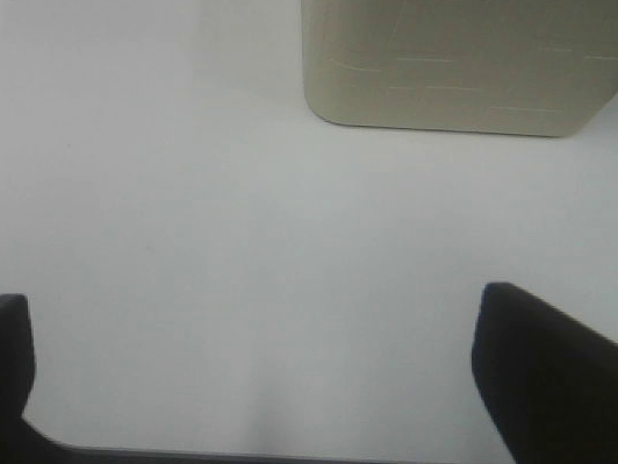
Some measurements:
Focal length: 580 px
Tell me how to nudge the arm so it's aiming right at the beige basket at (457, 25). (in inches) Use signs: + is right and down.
[+4.7, -1.4]

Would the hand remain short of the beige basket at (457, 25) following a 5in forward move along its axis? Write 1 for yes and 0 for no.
1

